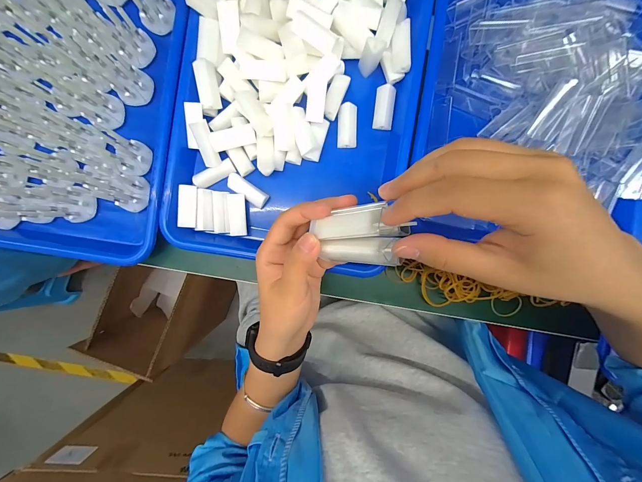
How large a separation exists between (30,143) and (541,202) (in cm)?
45.9

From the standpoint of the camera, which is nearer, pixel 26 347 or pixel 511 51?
pixel 511 51

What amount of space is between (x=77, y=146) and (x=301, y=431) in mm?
359

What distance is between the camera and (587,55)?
280 mm

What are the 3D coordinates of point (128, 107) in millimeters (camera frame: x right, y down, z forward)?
(-216, -149, 316)

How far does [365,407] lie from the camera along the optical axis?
10.27 inches

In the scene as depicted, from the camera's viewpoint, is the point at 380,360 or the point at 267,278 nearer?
the point at 267,278

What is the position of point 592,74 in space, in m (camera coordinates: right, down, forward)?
(0.260, -0.159, 0.279)

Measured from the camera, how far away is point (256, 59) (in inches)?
11.52

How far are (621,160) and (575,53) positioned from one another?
0.114 metres

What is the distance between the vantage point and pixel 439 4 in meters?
0.306

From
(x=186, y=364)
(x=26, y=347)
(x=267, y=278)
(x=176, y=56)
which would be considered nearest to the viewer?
(x=267, y=278)

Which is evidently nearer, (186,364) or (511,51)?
(511,51)

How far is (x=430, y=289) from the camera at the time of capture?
0.332m

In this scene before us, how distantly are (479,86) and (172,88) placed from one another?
0.331m

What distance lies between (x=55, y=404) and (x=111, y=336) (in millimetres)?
1003

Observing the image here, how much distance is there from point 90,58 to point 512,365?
1.862 ft

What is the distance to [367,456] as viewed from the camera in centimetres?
20.9

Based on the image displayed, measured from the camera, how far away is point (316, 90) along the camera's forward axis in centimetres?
28.9

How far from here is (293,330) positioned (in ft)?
0.784

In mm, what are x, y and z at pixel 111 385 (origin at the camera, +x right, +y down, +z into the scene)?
(-1040, 716, 1387)

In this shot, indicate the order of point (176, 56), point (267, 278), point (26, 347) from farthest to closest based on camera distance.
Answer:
point (26, 347), point (176, 56), point (267, 278)

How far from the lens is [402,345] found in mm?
363
